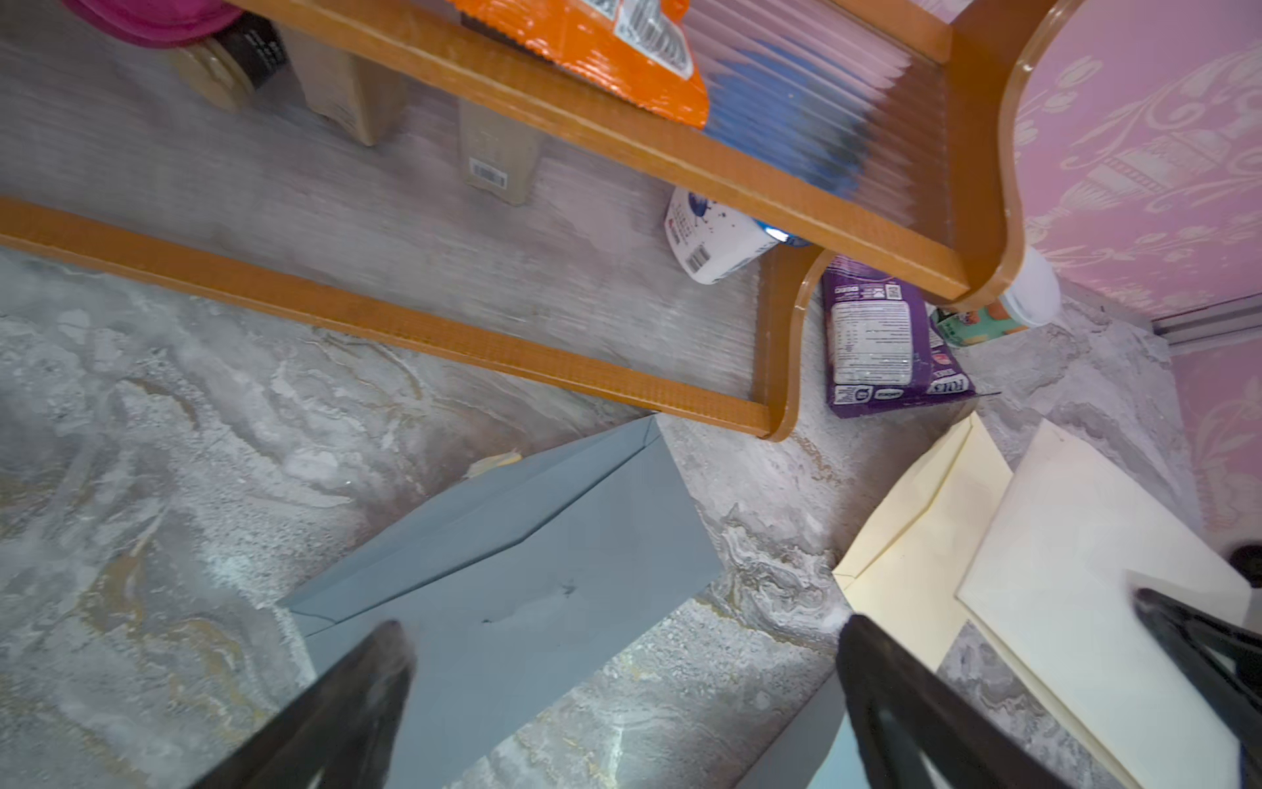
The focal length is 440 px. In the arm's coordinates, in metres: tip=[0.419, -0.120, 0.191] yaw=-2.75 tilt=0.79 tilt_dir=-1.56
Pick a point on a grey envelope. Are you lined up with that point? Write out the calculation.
Grey envelope: pixel (518, 580)
Going straight down, the gripper lands at: (521, 557)
Error right in the picture ≈ -0.001 m
Error up in the picture ≈ -0.012 m
Picture right, in the arm's axes = (cos(yaw), sin(yaw)) = (cos(-2.75), sin(-2.75)) = (-0.924, -0.382)
Picture up, in the arm's axes = (-sin(yaw), cos(yaw)) = (0.382, -0.924)
Move = error right · picture right + error up · picture up = -0.001 · (-0.924, -0.382) + (-0.012) · (0.382, -0.924) = (-0.004, 0.011) m
Goal = tip + move = (0.419, -0.120) + (-0.004, 0.011) = (0.415, -0.109) m
Distance to move = √((-0.004)² + 0.011²) = 0.012 m
Lined up (within 0.02 m)? 0.012 < 0.02, so yes
